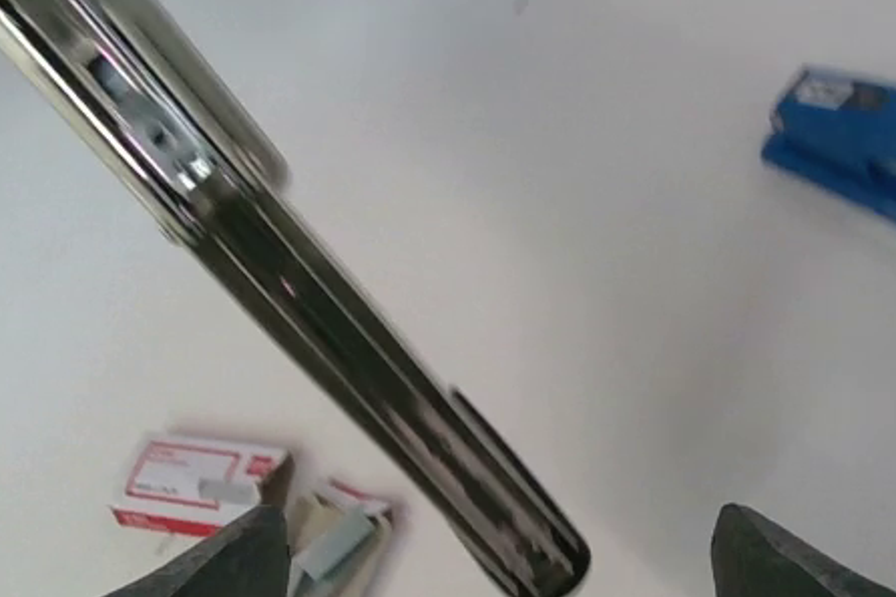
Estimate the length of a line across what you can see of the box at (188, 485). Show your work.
Actual size ~ 6.9 cm
Edges: (122, 478), (281, 496)
Size in pixels = sqrt((281 - 122)**2 + (496 - 478)**2) = 160 px
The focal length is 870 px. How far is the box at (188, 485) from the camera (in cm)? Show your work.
Depth = focal length * actual size / size in pixels = 870 * 6.9 / 160 = 37.5 cm
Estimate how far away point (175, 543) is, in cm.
36.0
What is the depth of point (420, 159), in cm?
42.0
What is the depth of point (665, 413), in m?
0.34
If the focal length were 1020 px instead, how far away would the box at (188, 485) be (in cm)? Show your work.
Depth = focal length * actual size / size in pixels = 1020 * 6.9 / 160 = 44.0 cm
